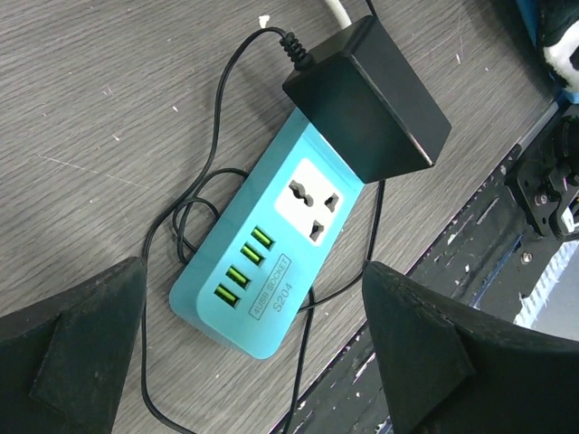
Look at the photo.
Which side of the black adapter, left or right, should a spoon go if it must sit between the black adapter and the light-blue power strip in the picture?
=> Left
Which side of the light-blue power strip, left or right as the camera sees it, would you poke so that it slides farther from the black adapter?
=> Right
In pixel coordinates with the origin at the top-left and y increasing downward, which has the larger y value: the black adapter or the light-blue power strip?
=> The light-blue power strip
